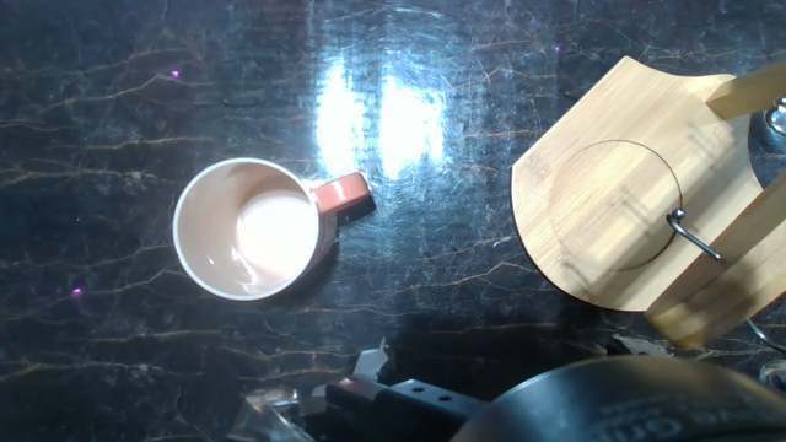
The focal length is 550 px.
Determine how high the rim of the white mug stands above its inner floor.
4.0 inches
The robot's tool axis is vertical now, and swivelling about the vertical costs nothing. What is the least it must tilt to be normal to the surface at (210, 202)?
88 deg
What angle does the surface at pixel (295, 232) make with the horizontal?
4 deg
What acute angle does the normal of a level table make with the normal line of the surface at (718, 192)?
2 deg
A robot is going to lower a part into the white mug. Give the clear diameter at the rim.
3.1 inches
